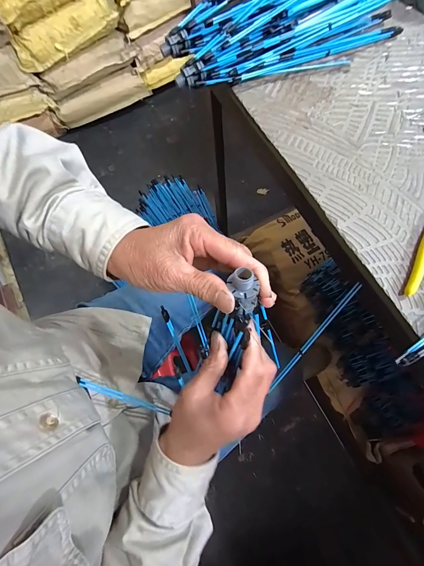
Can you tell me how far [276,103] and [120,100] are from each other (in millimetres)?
1209

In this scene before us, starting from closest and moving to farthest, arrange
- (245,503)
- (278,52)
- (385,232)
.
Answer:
(385,232), (278,52), (245,503)

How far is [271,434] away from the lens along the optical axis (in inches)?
34.73

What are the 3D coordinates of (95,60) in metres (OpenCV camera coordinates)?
(-0.452, -0.871, 1.189)

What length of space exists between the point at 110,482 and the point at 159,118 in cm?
146.0

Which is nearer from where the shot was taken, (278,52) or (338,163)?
(338,163)

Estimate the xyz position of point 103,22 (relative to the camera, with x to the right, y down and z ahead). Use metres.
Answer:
(-0.389, -0.938, 1.100)

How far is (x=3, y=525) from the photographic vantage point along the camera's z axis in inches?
5.84

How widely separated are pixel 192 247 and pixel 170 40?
0.323 meters

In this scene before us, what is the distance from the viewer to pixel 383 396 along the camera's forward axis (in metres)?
0.715

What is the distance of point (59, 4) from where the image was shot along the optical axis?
103.5 cm

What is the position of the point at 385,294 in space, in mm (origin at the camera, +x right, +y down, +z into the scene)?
(181, 13, 285)

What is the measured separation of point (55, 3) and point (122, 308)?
1.171 m

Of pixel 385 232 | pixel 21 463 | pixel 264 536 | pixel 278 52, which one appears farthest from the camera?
pixel 264 536

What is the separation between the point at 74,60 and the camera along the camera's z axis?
115.9cm

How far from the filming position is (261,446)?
0.882 metres

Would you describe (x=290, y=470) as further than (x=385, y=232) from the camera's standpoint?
Yes

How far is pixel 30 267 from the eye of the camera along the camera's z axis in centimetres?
118.6

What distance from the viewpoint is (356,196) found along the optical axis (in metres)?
0.323

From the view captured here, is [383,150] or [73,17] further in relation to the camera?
[73,17]

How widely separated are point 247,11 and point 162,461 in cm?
51.9

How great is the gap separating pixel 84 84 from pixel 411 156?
53.04 inches

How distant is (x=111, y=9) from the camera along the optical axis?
108.4 cm
